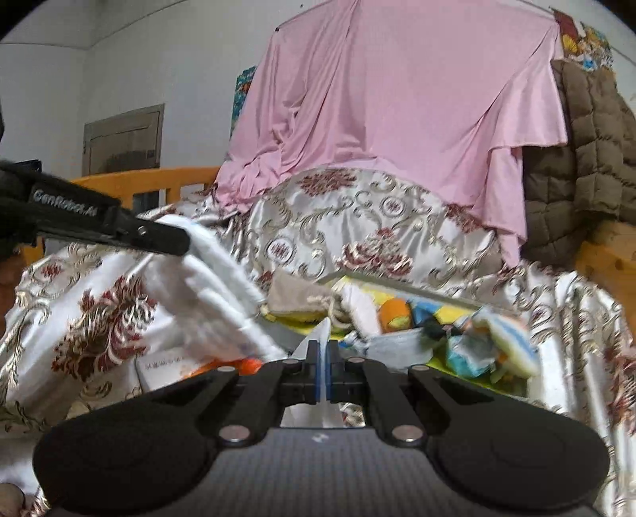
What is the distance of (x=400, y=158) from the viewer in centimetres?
93.9

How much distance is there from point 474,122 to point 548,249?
0.56 meters

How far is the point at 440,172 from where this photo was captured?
3.028ft

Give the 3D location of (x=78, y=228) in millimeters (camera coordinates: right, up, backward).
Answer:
(-112, 22, -101)

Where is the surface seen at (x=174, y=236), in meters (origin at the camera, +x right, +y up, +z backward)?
(-0.087, 0.024, -0.158)

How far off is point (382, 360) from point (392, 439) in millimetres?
286

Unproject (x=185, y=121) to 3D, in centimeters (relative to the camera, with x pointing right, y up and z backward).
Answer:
(-69.1, 79.4, -123.7)

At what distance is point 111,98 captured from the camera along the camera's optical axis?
1.28 m

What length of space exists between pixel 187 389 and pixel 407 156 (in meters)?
1.03

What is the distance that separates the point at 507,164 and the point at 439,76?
49.9 cm

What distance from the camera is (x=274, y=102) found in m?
1.04

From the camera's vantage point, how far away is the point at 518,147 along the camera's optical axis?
613 mm

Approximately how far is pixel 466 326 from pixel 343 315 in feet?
0.53

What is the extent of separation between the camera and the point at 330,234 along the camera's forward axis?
625 mm

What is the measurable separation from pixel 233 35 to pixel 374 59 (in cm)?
72.1

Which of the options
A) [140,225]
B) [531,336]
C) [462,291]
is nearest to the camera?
[140,225]

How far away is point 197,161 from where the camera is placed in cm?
127.9

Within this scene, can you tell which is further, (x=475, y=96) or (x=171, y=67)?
(x=171, y=67)

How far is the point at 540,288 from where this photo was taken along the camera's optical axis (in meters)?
0.47

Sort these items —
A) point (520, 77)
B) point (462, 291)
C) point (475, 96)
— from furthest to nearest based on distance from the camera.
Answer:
point (475, 96), point (520, 77), point (462, 291)

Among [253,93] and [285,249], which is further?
[253,93]

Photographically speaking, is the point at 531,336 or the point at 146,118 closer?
the point at 531,336

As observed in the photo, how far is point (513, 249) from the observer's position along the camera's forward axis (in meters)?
0.63
